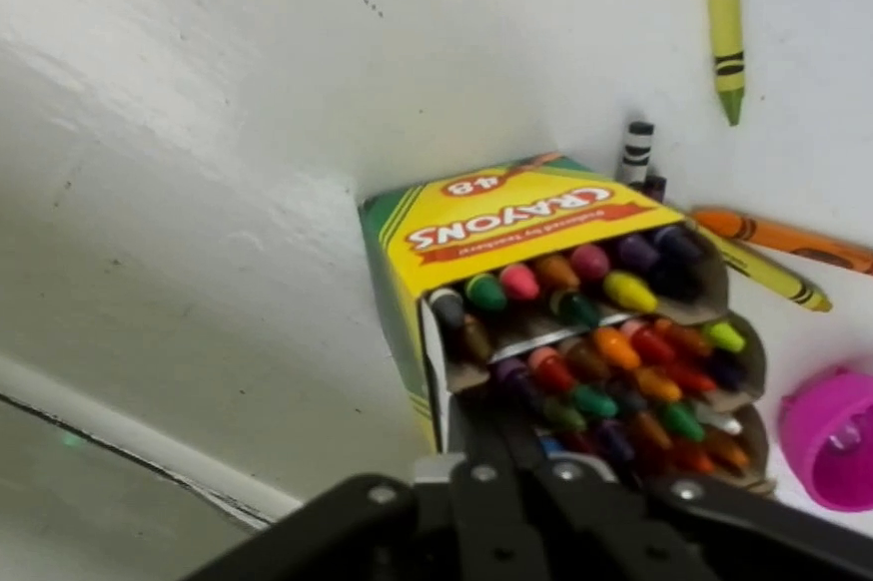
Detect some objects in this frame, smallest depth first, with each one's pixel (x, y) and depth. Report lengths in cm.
- green crayon: [560, 414], 15.3 cm
- green crayon: [676, 417], 15.4 cm
- green crayon: [589, 399], 15.5 cm
- orange crayon: [652, 382], 15.7 cm
- orange crayon: [612, 344], 15.8 cm
- green crayon: [571, 307], 16.3 cm
- green crayon: [483, 290], 16.5 cm
- orange crayon: [553, 271], 16.7 cm
- yellow crayon box: [420, 240], 20.0 cm
- yellow crayon: [782, 282], 27.8 cm

